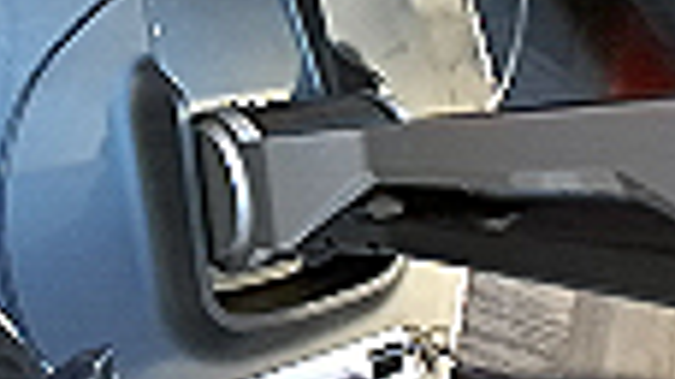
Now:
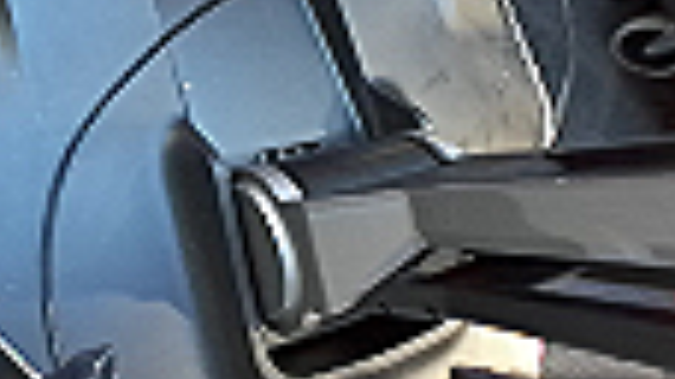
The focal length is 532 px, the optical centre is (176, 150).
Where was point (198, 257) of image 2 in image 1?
[154, 195]
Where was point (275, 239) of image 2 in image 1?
[232, 178]
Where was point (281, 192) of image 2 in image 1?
[241, 132]
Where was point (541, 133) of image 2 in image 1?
[484, 108]
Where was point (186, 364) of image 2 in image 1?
[135, 297]
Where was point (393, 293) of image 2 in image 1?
[341, 228]
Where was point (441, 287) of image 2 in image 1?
[384, 226]
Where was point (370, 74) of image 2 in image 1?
[334, 38]
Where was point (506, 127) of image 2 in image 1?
[453, 102]
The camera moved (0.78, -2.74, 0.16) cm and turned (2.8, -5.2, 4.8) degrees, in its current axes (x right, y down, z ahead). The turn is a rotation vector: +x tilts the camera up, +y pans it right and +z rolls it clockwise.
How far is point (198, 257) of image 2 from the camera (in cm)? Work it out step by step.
Match in image 1: (154, 195)
Lens distortion: small
Corrected for the turn = (154, 195) rotated by (-2.8, 5.2, -4.8) degrees = (207, 221)
Shift in y = 221 - 257 = -36 px
Pixels from centre = 221 - 150 = 71 px
Depth = (focal length * move down - pixels from centre * move ahead) / shift = (532 * (-2.74) - 71 * 0.16) / (-36) = (-1457.68 - 11.36) / (-36) = -1469.04 / (-36) = 40.8 cm
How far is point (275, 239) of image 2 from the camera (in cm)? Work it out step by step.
Match in image 1: (232, 178)
Lens distortion: small
Corrected for the turn = (232, 178) rotated by (-2.8, 5.2, -4.8) degrees = (285, 198)
Shift in y = 198 - 239 = -41 px
Pixels from centre = 198 - 150 = 48 px
Depth = (focal length * move down - pixels from centre * move ahead) / shift = (532 * (-2.74) - 48 * 0.16) / (-41) = (-1457.68 - 7.68) / (-41) = -1465.36 / (-41) = 35.7 cm
